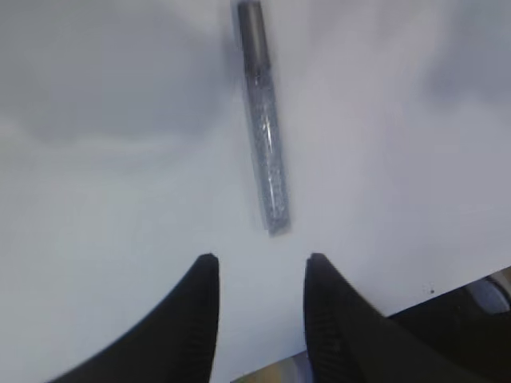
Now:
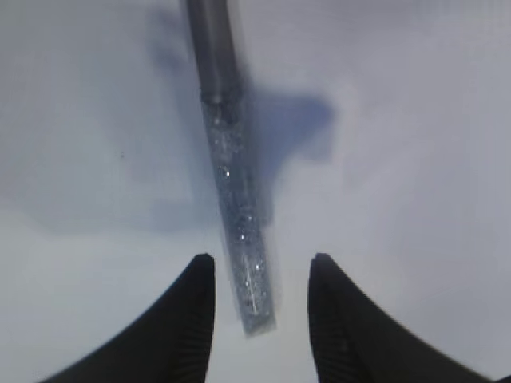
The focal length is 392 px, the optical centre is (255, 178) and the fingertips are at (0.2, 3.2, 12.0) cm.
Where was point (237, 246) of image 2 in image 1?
[263, 167]
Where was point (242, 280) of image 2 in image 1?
[266, 190]
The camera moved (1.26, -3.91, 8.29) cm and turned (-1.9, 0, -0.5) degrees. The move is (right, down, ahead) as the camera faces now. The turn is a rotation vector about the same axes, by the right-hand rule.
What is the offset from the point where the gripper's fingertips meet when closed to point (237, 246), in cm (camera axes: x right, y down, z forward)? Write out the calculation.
Match in image 1: (263, 167)
Lens distortion: small
With the camera's turn undone = (263, 167) rotated by (1.9, 0, 0.5) degrees = (263, 154)
Shift in y = 154 - 246 = -92 px
Pixels from centre = 154 - 178 = -24 px
Depth = (focal length * move down - pixels from centre * move ahead) / shift = (392 * (-3.91) - (-24) * 8.29) / (-92) = (-1532.72 - (-198.96)) / (-92) = -1333.76 / (-92) = 14.5 cm
Right of the camera = (x - centre x) * depth / focal length = (237 - 255) * 14.5 / 392 = -0.7 cm
Down from the camera = (y - centre y) * depth / focal length = (246 - 178) * 14.5 / 392 = 2.5 cm
Offset = (right, down, depth) - fingertips = (-0.7, 2.5, 14.5) - (0.2, 3.2, 12.0) = (-0.9, -0.7, 2.5) cm
Would the fingertips close on that exact spot? no
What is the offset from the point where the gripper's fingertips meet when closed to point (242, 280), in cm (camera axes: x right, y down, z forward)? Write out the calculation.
Match in image 1: (266, 190)
Lens distortion: small
With the camera's turn undone = (266, 190) rotated by (1.9, 0, 0.5) degrees = (266, 177)
Shift in y = 177 - 280 = -103 px
Pixels from centre = 177 - 178 = -1 px
Depth = (focal length * move down - pixels from centre * move ahead) / shift = (392 * (-3.91) - (-1) * 8.29) / (-103) = (-1532.72 - (-8.29)) / (-103) = -1524.43 / (-103) = 14.8 cm
Right of the camera = (x - centre x) * depth / focal length = (242 - 255) * 14.8 / 392 = -0.5 cm
Down from the camera = (y - centre y) * depth / focal length = (280 - 178) * 14.8 / 392 = 3.9 cm
Offset = (right, down, depth) - fingertips = (-0.5, 3.9, 14.8) - (0.2, 3.2, 12.0) = (-0.7, 0.7, 2.8) cm
Would the fingertips close on that exact spot? no
